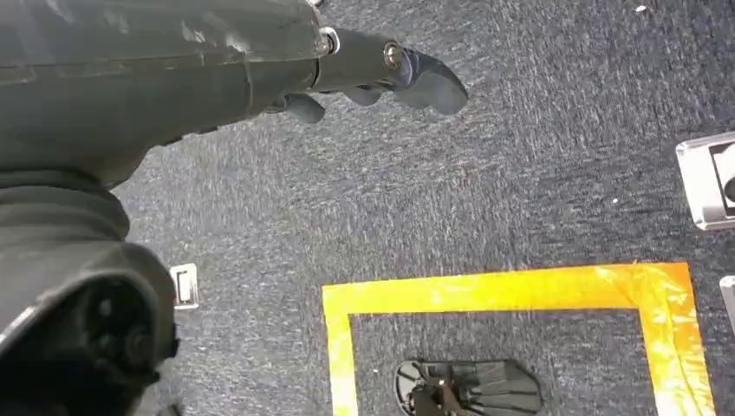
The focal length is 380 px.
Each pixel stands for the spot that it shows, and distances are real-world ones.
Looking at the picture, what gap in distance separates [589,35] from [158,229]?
1.128m

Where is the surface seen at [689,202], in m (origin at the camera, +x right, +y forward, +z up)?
(0.390, 0.450, 0.010)

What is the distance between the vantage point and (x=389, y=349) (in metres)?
0.670

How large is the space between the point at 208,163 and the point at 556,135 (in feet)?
2.657

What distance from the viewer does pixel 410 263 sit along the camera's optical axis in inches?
25.58

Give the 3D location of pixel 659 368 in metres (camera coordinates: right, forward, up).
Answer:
(0.360, 0.458, -0.195)

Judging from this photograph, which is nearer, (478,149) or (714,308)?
(714,308)

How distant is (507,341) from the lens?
558 millimetres

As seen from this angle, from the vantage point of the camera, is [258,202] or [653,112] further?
[258,202]

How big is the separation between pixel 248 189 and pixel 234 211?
72mm

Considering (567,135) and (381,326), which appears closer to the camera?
(567,135)

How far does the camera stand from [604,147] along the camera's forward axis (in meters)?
0.501

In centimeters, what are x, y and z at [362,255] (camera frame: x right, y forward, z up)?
(-0.7, 70.5, -8.4)

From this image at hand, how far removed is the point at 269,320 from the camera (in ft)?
2.747

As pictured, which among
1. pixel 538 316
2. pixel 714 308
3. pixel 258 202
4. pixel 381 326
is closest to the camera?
pixel 714 308

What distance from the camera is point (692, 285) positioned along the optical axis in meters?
0.445

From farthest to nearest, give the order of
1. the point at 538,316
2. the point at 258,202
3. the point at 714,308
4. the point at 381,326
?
the point at 258,202 > the point at 381,326 > the point at 538,316 > the point at 714,308

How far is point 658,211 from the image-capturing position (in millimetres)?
466

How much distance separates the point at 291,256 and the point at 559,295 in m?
0.515

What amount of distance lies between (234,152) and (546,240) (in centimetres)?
71.7

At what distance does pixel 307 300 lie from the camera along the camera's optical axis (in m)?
0.779

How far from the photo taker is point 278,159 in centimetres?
83.4

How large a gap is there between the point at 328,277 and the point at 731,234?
0.598 meters
